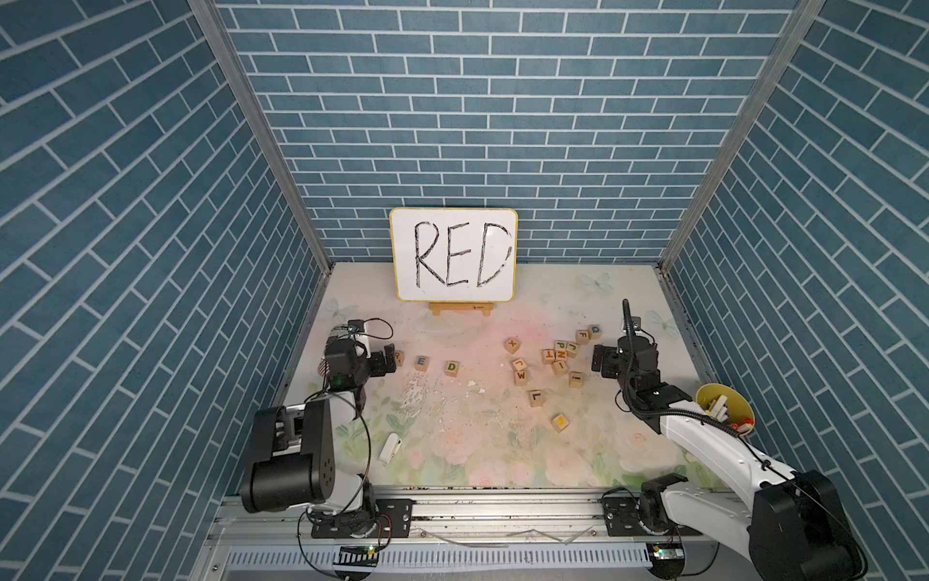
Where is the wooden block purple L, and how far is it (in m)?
(536, 397), 0.901 m
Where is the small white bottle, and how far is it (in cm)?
(393, 441), 81.8 cm
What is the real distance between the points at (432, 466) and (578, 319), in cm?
58.9
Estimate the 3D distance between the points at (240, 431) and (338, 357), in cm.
35.3
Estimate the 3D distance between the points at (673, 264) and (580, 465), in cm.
78.6
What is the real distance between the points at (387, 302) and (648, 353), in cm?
76.9
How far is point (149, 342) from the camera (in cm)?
60.1
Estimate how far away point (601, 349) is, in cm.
80.8
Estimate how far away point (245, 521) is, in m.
0.761
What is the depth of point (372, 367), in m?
0.840
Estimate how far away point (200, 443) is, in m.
0.708
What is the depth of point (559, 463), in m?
0.826
